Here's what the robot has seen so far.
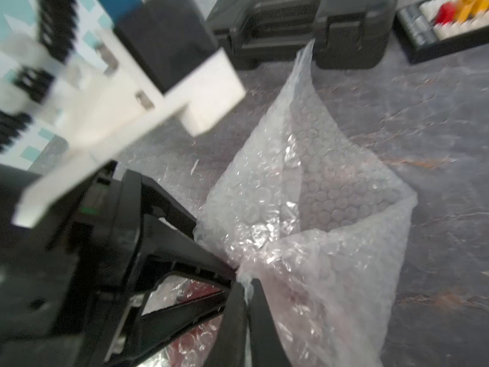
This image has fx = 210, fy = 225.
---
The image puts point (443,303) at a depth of 14.7 centimetres.
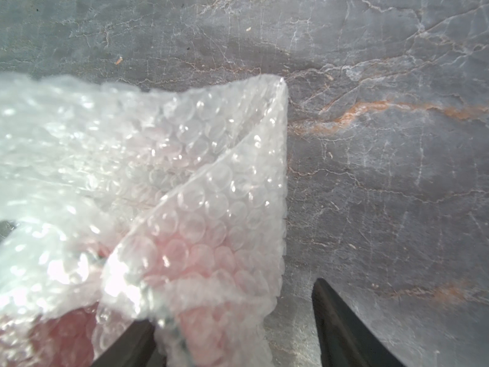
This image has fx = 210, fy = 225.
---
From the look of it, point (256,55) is 16.5 centimetres from the camera.
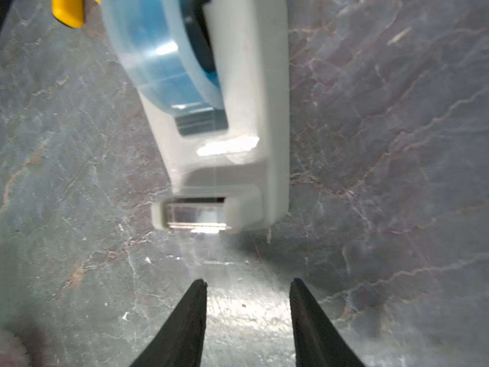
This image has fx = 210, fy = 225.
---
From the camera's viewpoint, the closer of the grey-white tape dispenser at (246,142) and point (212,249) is the grey-white tape dispenser at (246,142).
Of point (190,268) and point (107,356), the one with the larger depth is point (107,356).
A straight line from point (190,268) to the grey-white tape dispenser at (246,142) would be 9.2 centimetres long.
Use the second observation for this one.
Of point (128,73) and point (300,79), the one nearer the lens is point (300,79).
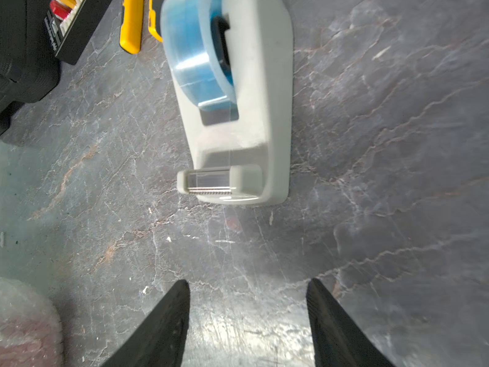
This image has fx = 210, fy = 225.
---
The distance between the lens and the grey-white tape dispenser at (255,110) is 9.9 centimetres.
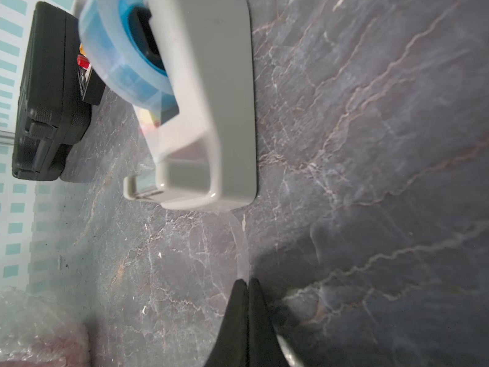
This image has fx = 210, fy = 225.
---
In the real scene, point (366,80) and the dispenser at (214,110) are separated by 6.2 centimetres, point to point.
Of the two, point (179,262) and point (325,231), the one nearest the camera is point (325,231).
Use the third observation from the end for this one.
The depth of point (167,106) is 7.7 centimetres.
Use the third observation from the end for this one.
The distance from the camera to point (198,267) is 13.3 centimetres.
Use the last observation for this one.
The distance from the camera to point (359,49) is 8.0 centimetres.
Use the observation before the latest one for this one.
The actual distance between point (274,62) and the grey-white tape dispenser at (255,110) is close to 2.7 centimetres.
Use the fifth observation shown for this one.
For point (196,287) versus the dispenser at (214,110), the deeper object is point (196,287).
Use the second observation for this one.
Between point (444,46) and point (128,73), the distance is 25.4 centimetres.
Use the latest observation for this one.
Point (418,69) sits 6.7 centimetres from the camera.
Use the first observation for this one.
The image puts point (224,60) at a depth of 9.1 centimetres.
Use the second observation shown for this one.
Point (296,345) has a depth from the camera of 13.8 centimetres.
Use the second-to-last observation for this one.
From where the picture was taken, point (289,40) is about 12.0 centimetres away.
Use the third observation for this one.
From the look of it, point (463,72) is 8.1 centimetres from the camera.
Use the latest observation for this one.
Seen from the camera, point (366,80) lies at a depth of 7.7 centimetres.
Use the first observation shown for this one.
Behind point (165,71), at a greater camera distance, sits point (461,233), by 7.6 centimetres.
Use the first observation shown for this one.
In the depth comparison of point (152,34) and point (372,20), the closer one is point (152,34).
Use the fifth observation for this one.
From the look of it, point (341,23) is 8.5 centimetres from the camera.
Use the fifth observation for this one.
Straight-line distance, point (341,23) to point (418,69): 3.7 centimetres.
